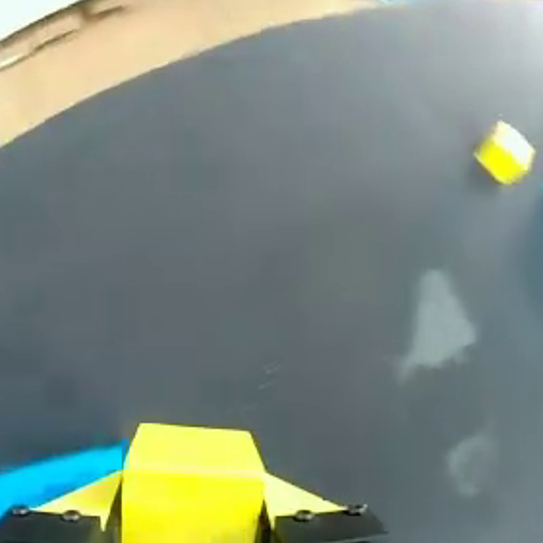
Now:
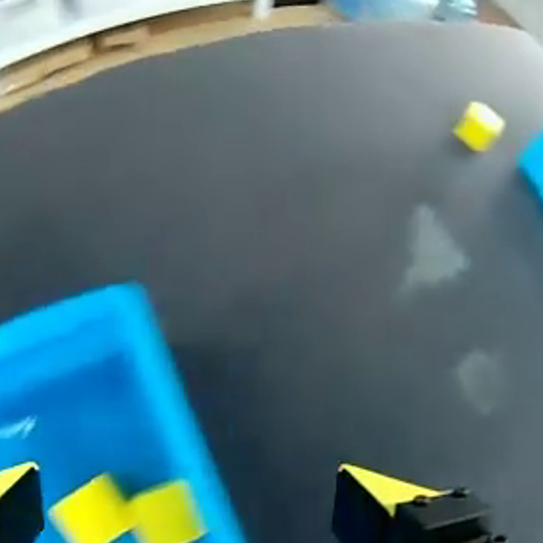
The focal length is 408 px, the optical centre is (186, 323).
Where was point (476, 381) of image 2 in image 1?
[466, 462]
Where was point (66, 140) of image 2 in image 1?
[28, 214]
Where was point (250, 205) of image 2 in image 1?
[232, 292]
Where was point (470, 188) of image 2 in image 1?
[490, 229]
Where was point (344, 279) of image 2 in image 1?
[335, 372]
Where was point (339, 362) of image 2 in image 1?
[322, 462]
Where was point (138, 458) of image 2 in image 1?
hidden
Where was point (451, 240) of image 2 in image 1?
[461, 309]
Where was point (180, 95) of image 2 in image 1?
[151, 143]
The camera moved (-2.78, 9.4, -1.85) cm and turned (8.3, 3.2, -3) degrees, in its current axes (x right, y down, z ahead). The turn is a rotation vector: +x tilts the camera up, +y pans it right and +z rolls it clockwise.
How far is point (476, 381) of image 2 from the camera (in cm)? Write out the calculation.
Match in image 1: (466, 462)
Lens distortion: too large to triangulate
Depth ≈ 22.6 cm
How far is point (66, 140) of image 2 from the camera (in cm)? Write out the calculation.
Match in image 1: (28, 214)
Lens distortion: too large to triangulate
Depth ≈ 27.1 cm
